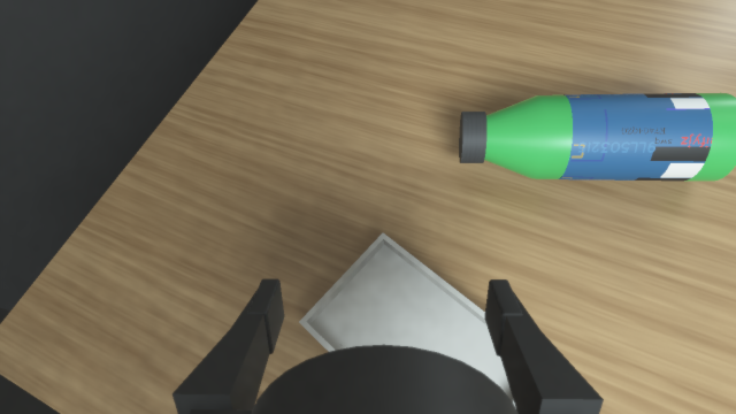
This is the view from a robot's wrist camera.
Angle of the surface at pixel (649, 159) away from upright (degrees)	25
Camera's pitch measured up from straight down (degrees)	28
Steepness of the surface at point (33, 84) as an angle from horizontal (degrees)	90
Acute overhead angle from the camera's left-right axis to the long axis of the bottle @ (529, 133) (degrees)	5
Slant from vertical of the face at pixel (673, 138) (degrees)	52
